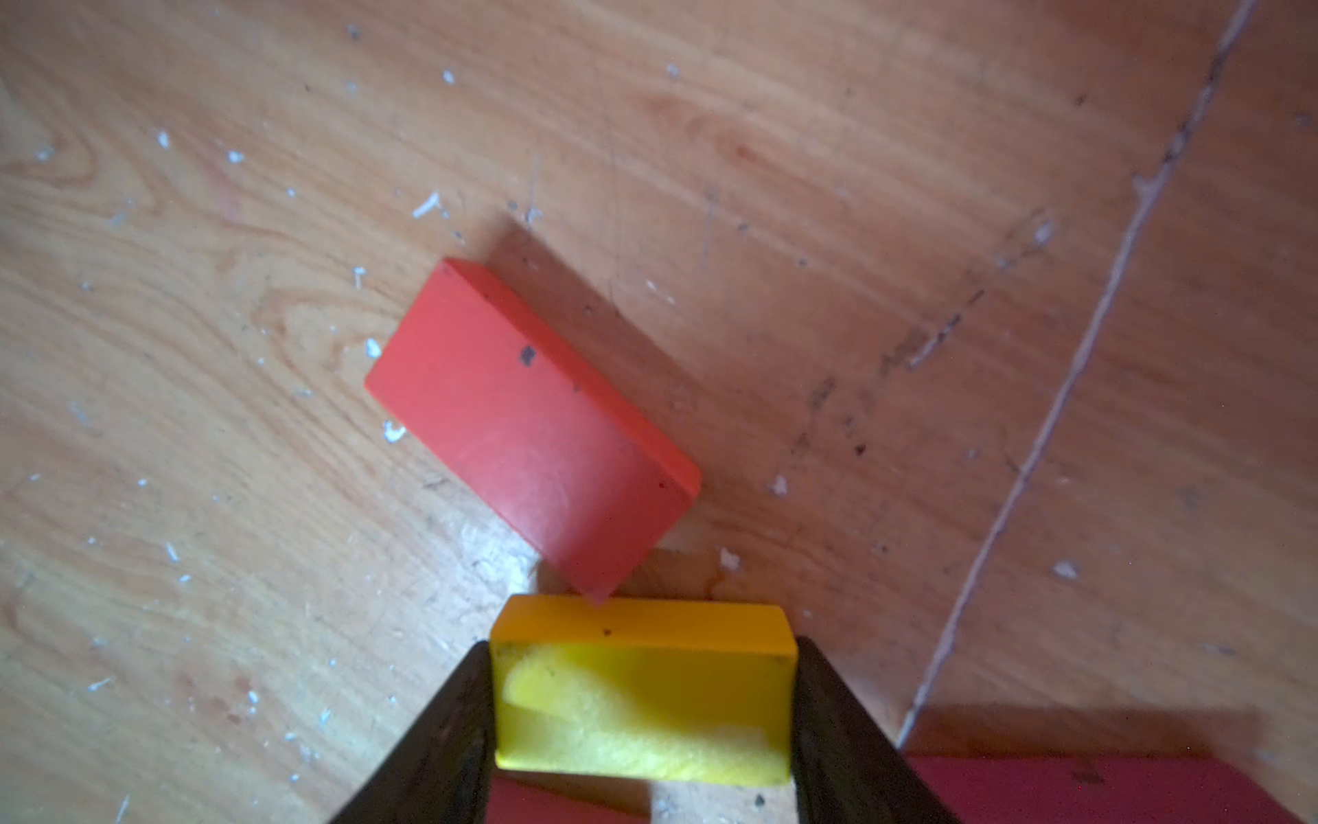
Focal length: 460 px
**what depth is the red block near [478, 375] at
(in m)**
Roughly 0.088 m

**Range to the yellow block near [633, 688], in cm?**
Roughly 8.3 cm

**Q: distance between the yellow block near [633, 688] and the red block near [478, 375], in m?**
Roughly 0.061 m

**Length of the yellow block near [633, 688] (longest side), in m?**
Roughly 0.054 m

